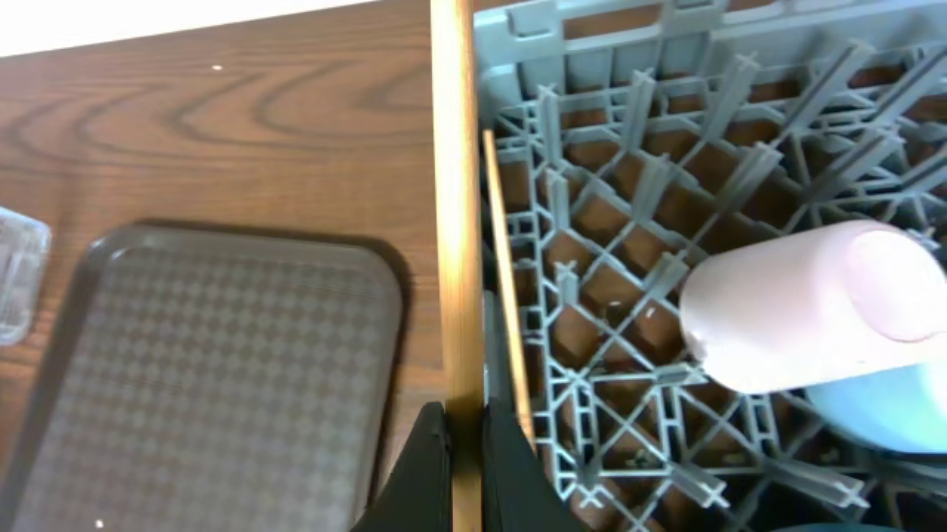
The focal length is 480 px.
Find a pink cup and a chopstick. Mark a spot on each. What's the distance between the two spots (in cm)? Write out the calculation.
Pink cup: at (799, 316), depth ~ 18.6 cm
Chopstick: at (452, 222), depth ~ 8.5 cm
Gap in the image plane ~ 13.5 cm
Depth gap = 18.6 - 8.5 = 10.1 cm
Distance = sqrt(gap in the image plane**2 + depth gap**2) = sqrt(13.5**2 + 10.1**2) = 16.9 cm
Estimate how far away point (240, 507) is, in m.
0.34
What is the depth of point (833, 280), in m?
0.18
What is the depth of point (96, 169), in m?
0.46
